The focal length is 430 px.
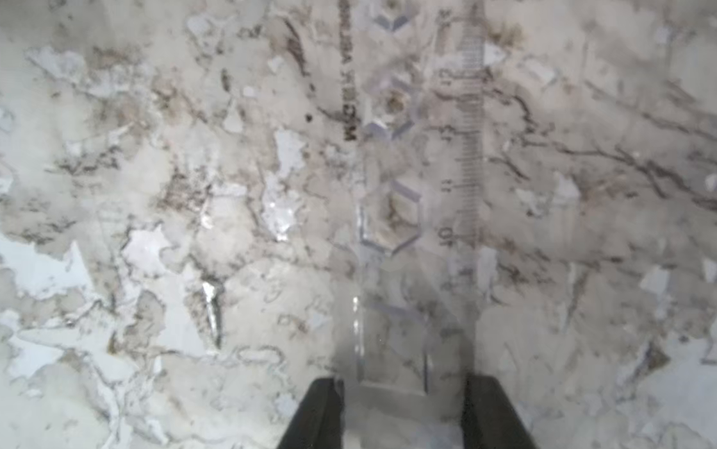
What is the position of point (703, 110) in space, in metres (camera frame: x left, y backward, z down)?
(-0.067, -0.076, -0.020)

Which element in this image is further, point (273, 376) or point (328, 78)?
point (273, 376)

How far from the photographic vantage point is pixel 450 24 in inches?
3.06

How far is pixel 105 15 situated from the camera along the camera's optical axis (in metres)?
0.09

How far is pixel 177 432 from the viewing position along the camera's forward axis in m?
0.12

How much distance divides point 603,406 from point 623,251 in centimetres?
3.5

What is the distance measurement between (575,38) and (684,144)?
0.03 meters

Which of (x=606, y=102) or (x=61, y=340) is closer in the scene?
(x=606, y=102)

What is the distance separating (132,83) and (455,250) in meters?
0.07

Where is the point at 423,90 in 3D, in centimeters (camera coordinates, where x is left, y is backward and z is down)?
(-1.3, -8.2, -2.5)

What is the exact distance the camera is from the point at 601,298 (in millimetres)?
91

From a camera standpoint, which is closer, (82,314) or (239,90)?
(239,90)

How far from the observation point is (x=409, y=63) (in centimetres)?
8.1

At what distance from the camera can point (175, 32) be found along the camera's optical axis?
0.282 ft

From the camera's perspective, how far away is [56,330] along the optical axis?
0.367ft

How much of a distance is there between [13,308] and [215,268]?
5.1 cm

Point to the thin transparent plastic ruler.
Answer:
(415, 154)

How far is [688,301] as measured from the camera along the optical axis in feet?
0.29
